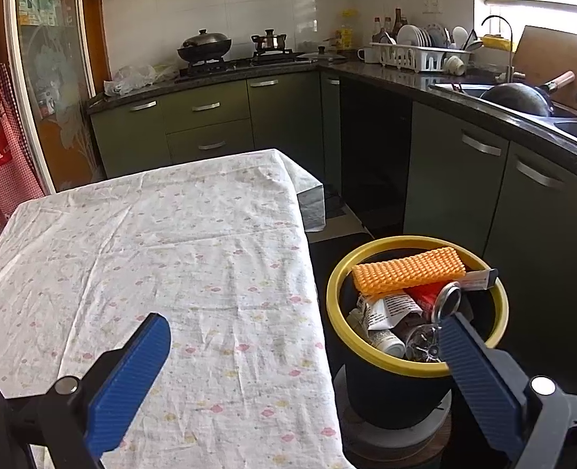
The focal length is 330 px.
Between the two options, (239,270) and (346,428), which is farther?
(346,428)

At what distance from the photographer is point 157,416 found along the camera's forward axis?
227mm

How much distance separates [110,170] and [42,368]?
5.387 ft

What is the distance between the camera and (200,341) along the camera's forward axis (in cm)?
29.3

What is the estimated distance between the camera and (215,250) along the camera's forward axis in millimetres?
414

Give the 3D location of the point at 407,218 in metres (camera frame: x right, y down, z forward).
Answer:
(0.426, -0.057, 1.127)

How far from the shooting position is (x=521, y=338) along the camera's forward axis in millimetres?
629

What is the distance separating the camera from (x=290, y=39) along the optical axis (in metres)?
1.95

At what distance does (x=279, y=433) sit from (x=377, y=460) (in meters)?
0.39

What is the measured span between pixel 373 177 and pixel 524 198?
2.624 ft

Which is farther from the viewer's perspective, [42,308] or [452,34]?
[452,34]

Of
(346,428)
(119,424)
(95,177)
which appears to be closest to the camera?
(119,424)

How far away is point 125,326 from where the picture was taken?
31.4 cm

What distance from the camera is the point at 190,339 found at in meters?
0.30

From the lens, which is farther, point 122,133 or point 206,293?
point 122,133

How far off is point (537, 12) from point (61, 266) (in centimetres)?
164.0

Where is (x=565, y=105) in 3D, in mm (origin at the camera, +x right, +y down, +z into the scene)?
(873, -405, 701)

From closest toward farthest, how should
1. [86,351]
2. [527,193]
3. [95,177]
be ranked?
[86,351]
[527,193]
[95,177]

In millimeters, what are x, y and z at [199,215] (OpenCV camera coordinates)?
(-138, -29, 493)

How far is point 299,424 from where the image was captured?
219 millimetres

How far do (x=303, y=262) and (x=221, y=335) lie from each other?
0.434ft

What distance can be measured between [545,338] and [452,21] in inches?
56.30

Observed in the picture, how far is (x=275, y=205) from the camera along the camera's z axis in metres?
0.49
